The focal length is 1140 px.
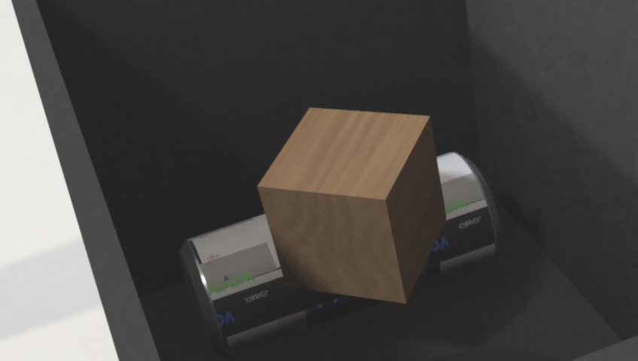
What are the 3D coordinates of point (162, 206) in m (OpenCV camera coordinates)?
(-0.071, 0.012, 0.521)

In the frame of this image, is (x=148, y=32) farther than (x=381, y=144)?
Yes

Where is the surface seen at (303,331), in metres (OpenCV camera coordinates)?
(-0.007, 0.067, 0.505)

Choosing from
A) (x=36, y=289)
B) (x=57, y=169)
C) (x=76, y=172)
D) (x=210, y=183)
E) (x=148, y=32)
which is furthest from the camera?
(x=57, y=169)

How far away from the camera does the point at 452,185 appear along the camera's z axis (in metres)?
0.491

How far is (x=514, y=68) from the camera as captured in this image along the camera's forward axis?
19.28 inches

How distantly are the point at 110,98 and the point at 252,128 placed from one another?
0.067 m

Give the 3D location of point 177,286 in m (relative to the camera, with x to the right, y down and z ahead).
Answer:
(-0.068, 0.051, 0.545)

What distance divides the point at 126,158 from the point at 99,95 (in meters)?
0.033

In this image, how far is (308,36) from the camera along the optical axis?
50.2 centimetres

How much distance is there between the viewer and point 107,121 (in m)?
0.490

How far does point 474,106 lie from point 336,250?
0.153 meters

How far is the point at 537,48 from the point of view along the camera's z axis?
0.460m

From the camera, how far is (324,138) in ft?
1.439

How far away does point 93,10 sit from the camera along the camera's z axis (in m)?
0.463

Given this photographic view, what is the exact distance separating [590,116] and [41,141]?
0.367 m

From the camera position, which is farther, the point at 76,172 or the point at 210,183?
the point at 210,183

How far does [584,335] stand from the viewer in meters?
0.476

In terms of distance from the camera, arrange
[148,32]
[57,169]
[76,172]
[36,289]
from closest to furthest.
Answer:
[76,172], [148,32], [36,289], [57,169]

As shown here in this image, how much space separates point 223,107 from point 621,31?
7.35 inches

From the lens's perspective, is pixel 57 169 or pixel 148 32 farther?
pixel 57 169

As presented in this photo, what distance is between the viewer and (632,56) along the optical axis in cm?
38.8
